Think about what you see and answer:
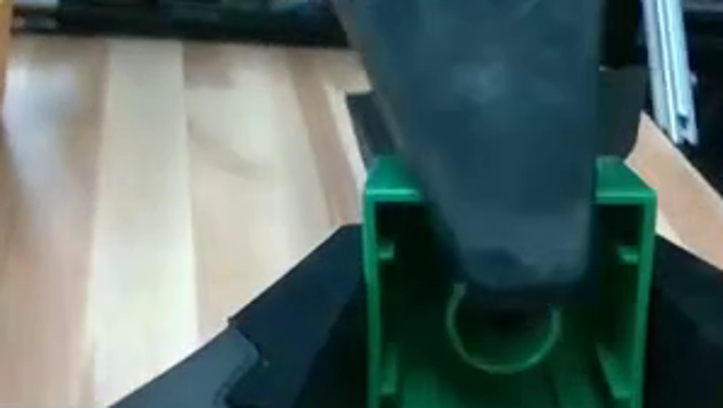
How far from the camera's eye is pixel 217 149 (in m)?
0.44

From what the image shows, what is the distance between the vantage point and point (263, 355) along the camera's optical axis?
7.1 cm

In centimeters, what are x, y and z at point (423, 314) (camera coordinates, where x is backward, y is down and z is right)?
(-9.7, 1.3, 0.8)

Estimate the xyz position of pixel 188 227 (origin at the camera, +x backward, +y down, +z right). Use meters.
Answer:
(-0.387, 0.010, -0.083)

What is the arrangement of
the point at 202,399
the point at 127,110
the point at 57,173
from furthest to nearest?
the point at 127,110
the point at 57,173
the point at 202,399

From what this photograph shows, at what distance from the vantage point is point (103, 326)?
0.33 m

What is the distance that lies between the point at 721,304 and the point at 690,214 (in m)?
0.43

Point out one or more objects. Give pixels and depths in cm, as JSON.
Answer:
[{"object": "green block", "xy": [503, 319], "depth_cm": 9.0}]

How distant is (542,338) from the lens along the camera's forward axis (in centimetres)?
8.8

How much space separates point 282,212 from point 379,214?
320 millimetres

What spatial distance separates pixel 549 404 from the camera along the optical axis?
0.09 meters

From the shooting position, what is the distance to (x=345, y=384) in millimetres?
83

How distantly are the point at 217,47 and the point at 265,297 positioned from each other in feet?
1.53

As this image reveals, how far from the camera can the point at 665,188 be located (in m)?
0.49

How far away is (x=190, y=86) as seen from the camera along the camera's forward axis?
0.49m

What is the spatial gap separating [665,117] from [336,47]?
240 millimetres

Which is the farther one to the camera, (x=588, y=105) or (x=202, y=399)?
(x=588, y=105)

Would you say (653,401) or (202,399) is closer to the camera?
(202,399)
